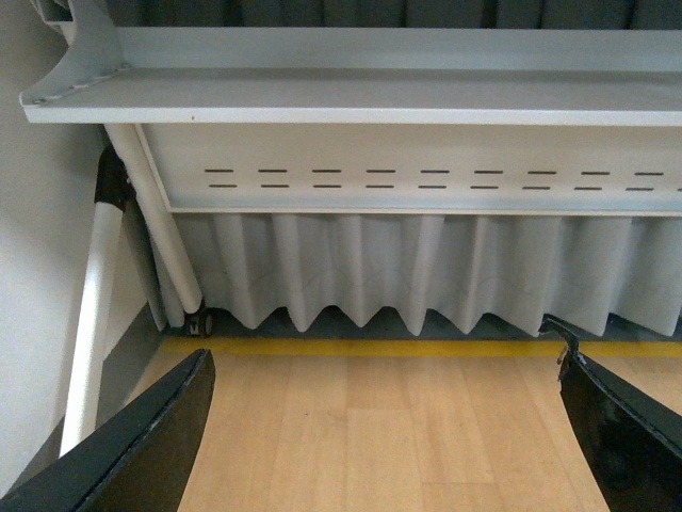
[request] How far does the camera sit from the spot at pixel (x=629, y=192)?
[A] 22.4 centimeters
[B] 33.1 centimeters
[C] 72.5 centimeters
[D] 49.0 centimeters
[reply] C
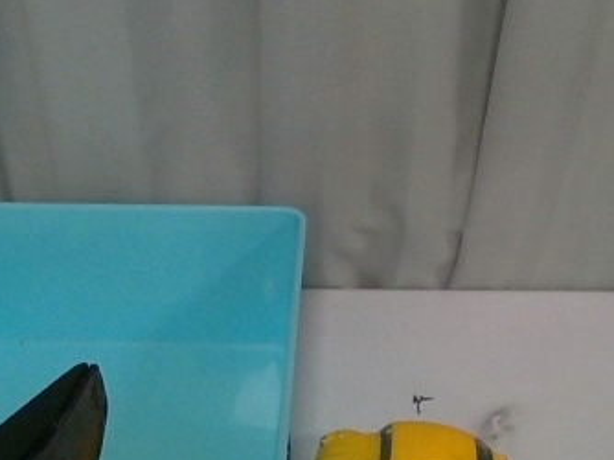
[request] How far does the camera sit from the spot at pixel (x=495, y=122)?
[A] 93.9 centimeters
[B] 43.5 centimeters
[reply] B
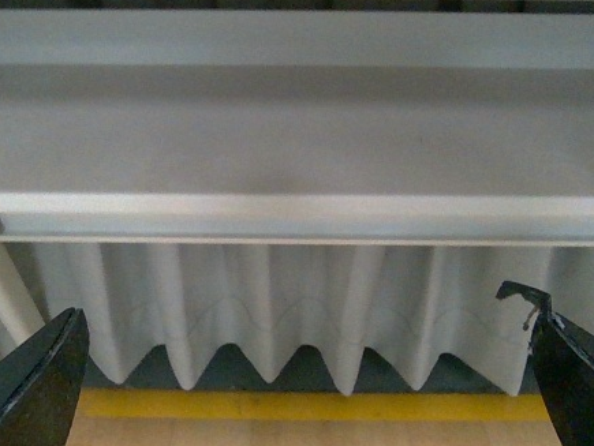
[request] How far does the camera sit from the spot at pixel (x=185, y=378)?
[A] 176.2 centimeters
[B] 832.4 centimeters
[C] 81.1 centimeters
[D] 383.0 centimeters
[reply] C
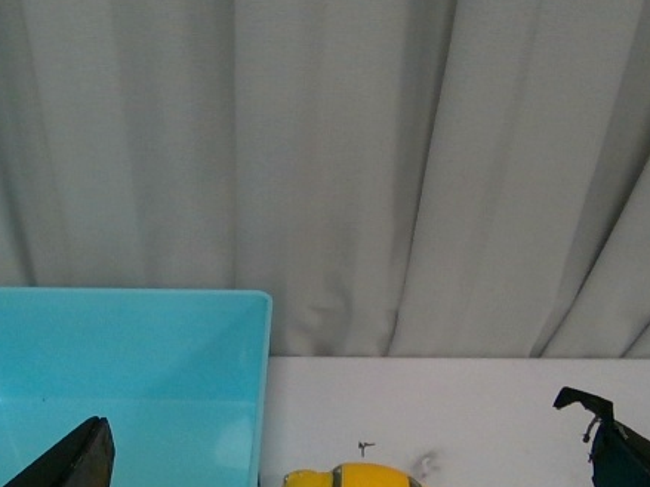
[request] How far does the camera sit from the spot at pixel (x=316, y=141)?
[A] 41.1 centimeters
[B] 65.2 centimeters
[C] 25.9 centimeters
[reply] A
